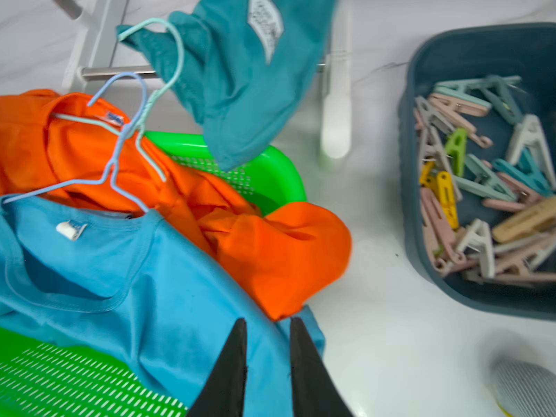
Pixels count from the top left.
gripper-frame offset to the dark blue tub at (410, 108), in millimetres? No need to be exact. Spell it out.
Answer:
one hundred thirty-six millimetres right, sixty-one millimetres up, one hundred seventy-five millimetres forward
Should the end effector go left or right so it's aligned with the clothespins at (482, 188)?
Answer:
right
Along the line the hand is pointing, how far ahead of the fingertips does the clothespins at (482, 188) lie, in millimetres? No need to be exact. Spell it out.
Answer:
one hundred sixty millimetres
